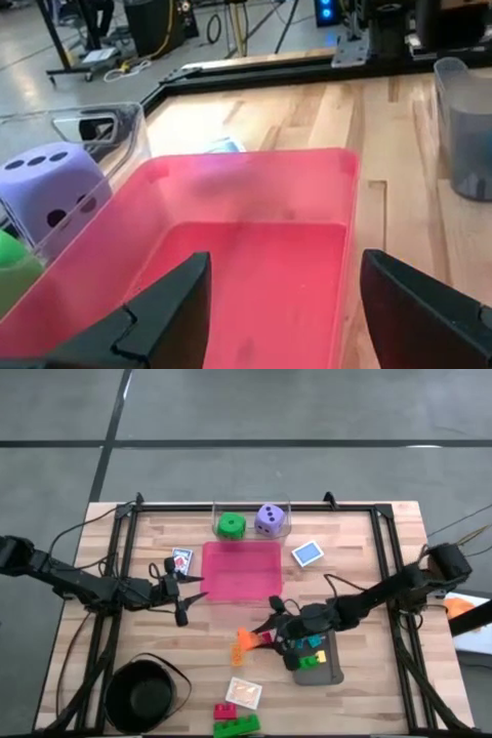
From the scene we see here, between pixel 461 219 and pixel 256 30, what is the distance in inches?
154.55

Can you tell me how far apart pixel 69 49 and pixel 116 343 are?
5.464 meters

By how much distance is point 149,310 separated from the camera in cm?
7.2

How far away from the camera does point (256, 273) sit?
12.91 inches

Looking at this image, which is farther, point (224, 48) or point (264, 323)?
point (224, 48)

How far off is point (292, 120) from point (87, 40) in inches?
186.13

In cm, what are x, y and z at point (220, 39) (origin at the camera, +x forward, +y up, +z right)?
(467.9, 158.0, -28.0)

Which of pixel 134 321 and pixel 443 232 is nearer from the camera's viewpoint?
pixel 134 321

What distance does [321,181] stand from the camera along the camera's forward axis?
1.130ft

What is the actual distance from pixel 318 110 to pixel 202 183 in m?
0.247

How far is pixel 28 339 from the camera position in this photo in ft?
0.817

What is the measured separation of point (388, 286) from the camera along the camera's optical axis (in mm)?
88

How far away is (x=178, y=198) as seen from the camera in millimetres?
392

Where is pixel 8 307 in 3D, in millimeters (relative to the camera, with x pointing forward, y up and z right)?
(261, -76, -146)

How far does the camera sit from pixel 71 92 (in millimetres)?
3882

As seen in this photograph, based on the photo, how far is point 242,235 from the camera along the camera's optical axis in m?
0.369

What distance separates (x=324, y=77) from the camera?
2.121ft

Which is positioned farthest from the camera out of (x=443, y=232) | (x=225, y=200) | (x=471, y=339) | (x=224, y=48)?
(x=224, y=48)

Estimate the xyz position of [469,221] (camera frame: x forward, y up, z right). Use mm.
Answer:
(328, -29, 173)

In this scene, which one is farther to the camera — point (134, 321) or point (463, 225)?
point (463, 225)

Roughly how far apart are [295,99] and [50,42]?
231.04 inches

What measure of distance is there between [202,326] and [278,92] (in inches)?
23.10

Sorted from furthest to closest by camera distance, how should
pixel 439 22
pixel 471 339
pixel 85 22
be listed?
pixel 85 22, pixel 439 22, pixel 471 339
